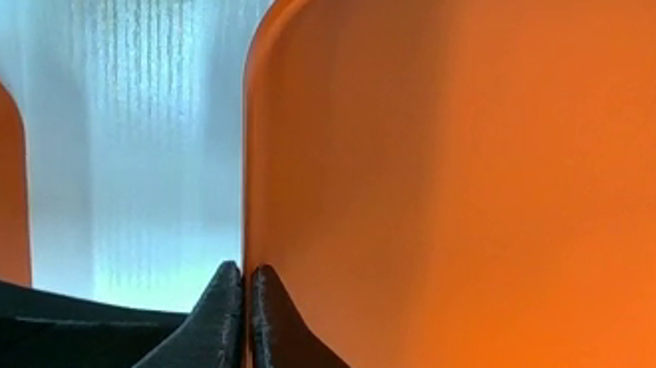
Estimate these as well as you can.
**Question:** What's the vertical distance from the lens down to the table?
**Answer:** roughly 21.0 centimeters

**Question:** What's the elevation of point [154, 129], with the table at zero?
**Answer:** roughly 0.0 centimeters

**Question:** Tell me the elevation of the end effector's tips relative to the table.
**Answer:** roughly 8.4 centimeters

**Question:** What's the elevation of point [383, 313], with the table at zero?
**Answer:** roughly 5.4 centimeters

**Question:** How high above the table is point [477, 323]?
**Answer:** roughly 4.2 centimeters

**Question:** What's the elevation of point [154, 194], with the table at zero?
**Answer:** roughly 0.0 centimeters

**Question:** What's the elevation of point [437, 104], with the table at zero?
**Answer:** roughly 4.9 centimeters

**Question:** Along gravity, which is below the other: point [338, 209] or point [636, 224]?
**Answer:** point [636, 224]

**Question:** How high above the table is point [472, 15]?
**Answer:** roughly 4.7 centimeters

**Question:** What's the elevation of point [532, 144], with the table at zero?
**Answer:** roughly 4.0 centimeters

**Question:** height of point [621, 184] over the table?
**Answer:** roughly 3.1 centimeters

